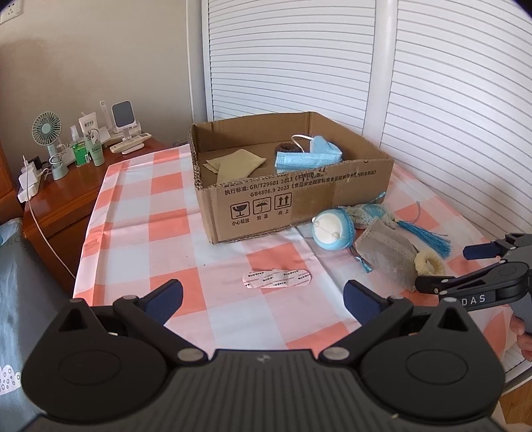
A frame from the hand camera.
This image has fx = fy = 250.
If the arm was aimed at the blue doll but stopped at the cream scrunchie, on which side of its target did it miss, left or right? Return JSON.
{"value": "right"}

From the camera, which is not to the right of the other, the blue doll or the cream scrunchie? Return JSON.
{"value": "the blue doll"}

